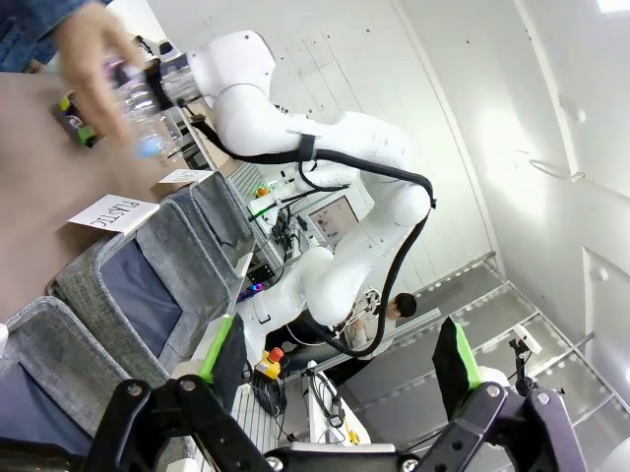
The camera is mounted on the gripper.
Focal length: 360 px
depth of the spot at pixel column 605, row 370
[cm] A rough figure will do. 237 cm
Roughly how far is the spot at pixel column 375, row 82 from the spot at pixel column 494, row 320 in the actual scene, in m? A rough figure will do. 2.74 m
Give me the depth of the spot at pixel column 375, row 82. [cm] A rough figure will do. 326 cm
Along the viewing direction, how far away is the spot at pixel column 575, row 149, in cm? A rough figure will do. 201 cm
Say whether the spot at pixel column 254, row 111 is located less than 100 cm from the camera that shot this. Yes
